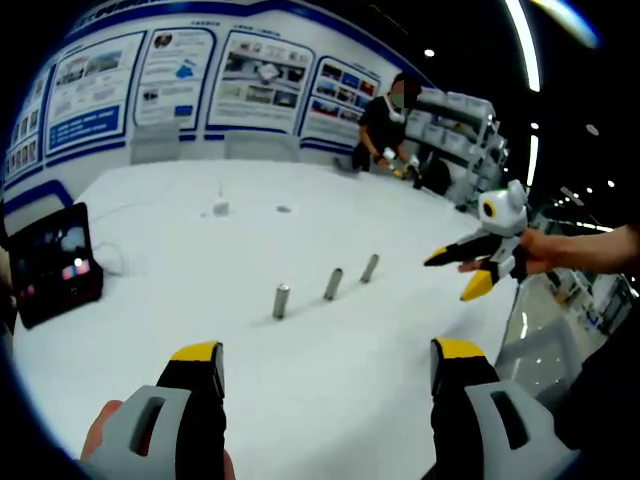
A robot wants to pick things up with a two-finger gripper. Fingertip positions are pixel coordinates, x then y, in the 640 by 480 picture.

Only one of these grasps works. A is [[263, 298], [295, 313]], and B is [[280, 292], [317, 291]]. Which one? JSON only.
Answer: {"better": "A", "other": "misses"}

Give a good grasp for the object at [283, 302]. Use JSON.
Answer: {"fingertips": [[264, 306], [296, 302]]}

